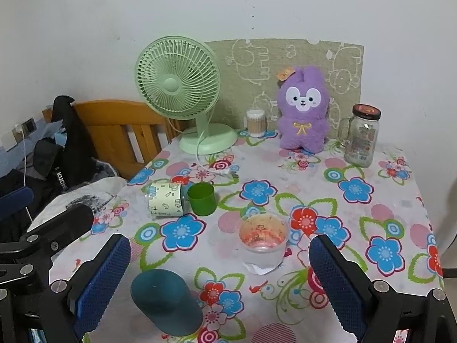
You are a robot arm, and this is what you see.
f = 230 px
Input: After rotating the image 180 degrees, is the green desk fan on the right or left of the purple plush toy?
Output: Right.
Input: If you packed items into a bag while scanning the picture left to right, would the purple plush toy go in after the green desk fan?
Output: Yes.
